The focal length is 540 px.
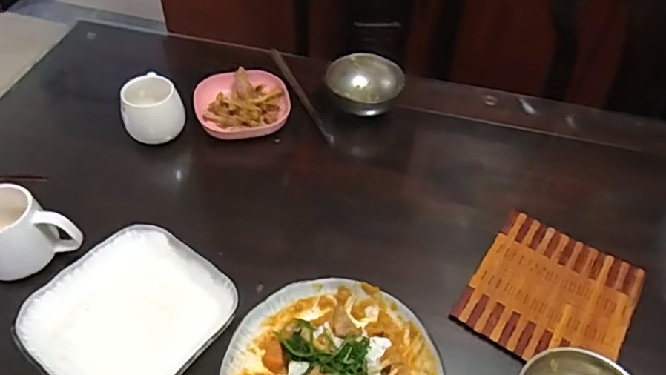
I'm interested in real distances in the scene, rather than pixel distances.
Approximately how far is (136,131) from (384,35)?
91.4 centimetres

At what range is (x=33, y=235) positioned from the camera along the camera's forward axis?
2.082 feet

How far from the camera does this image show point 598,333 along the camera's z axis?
639 mm

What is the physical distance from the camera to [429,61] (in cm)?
159.4

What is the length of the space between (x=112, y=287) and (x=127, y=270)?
0.080ft

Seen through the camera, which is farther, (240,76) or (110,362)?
(240,76)

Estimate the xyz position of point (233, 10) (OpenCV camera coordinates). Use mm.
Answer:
(-324, -580, 1764)

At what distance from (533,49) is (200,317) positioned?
4.747 feet

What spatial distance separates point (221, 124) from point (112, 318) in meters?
0.357

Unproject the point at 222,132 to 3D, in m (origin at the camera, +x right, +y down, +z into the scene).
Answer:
(-0.170, -0.085, 0.832)

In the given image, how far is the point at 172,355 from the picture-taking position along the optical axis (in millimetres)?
593

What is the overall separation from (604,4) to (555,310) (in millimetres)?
640

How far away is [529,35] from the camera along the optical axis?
5.470 ft

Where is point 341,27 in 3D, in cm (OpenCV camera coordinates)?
(2.4, -44.7, 150.0)

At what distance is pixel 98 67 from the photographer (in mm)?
1029

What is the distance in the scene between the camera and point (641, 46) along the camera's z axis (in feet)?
3.394

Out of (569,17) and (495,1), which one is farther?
(495,1)

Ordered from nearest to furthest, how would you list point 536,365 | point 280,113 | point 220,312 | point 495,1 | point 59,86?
point 536,365 < point 220,312 < point 280,113 < point 59,86 < point 495,1

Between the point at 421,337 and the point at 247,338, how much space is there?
0.188 meters

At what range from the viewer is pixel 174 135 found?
832 millimetres

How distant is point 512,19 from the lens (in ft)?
5.414

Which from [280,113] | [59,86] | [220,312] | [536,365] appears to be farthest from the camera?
[59,86]

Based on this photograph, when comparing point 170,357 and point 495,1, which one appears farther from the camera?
point 495,1
